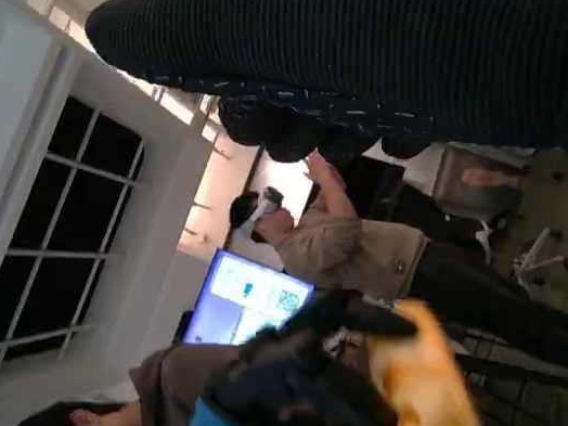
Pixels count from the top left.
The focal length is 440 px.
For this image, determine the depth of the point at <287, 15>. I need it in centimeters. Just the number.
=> 8
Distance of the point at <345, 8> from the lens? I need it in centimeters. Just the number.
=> 8
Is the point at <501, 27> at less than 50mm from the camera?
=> no
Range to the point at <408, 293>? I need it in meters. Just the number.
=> 1.30
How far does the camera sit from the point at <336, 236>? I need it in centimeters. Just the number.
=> 133
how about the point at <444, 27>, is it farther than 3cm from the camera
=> yes
